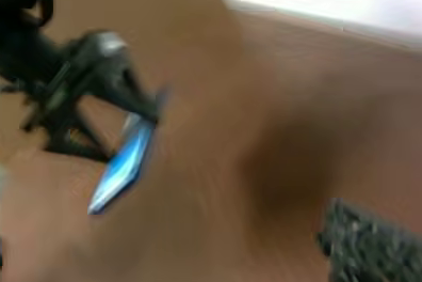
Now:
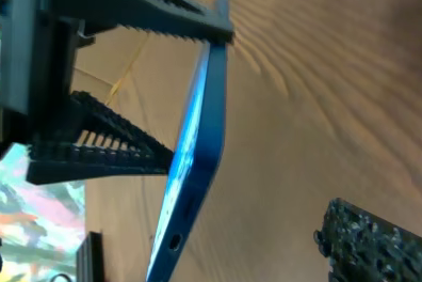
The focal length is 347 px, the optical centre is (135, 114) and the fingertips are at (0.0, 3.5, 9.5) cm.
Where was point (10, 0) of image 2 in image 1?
[78, 83]
